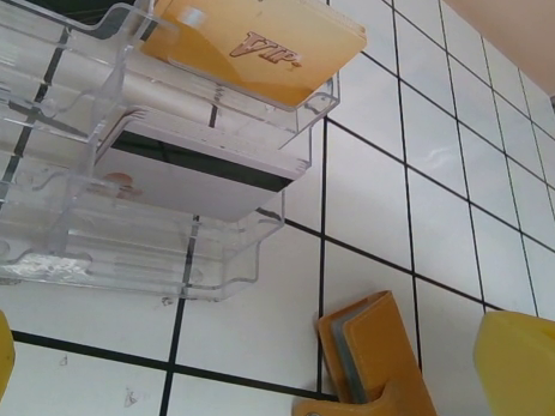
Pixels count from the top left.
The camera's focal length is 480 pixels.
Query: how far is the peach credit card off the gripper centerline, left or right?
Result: right by 0.2 in
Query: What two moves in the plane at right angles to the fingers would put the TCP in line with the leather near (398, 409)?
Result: right by 3.5 in, down by 6.7 in
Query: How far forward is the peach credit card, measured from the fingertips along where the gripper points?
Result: 5.2 in
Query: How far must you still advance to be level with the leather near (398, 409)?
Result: 4.2 in
